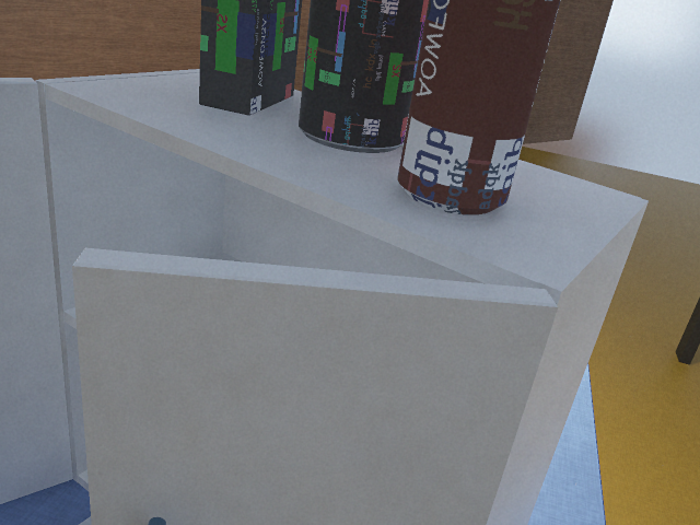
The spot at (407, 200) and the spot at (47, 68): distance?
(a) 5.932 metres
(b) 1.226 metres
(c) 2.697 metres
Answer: c
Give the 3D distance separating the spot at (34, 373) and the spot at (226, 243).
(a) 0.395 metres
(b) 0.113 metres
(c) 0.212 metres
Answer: c
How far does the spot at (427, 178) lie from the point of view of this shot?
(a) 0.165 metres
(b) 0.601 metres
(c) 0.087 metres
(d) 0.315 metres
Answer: d
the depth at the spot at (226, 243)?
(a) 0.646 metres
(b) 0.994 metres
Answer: a
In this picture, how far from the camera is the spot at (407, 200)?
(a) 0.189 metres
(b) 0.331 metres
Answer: b
